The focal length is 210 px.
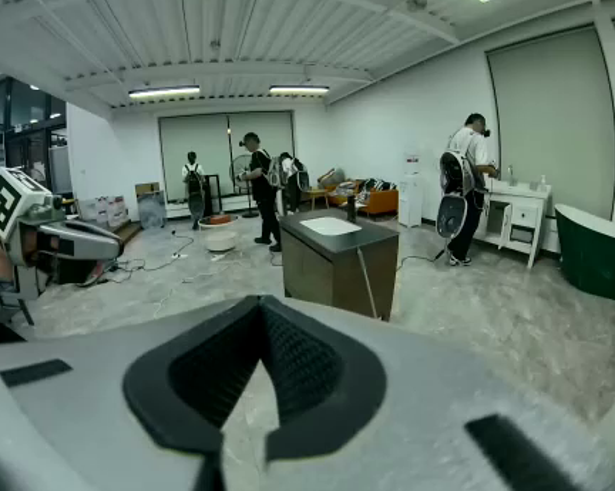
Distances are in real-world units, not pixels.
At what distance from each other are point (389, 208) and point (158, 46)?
182.66 inches

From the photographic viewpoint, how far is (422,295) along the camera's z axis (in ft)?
6.48

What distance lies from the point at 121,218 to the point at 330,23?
17.592 ft

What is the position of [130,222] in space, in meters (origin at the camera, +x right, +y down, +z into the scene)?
(-4.104, -0.331, 4.008)

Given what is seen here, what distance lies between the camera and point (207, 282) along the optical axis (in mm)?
2216

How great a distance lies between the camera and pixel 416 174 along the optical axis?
337.4 cm

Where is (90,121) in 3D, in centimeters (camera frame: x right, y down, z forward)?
(-495.1, -260.6, 282.3)

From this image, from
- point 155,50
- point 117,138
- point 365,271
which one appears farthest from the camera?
point 117,138

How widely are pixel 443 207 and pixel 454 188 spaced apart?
22.0 centimetres

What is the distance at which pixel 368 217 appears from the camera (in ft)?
13.98

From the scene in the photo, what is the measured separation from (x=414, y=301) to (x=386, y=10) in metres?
2.75

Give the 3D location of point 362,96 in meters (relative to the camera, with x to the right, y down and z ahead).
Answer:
(1.363, -3.183, 4.067)

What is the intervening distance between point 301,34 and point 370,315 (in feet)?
10.45

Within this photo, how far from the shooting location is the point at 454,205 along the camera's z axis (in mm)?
2034

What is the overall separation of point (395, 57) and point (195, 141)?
463.3cm

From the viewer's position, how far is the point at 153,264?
248.0 cm

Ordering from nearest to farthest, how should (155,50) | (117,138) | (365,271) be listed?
(365,271) < (155,50) < (117,138)

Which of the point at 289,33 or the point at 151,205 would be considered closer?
the point at 289,33

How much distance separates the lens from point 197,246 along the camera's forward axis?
3098mm

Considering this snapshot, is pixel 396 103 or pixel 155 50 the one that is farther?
pixel 396 103

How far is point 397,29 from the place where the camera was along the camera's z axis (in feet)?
6.35

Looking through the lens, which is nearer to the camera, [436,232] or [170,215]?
[436,232]

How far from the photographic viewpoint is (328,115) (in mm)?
5296
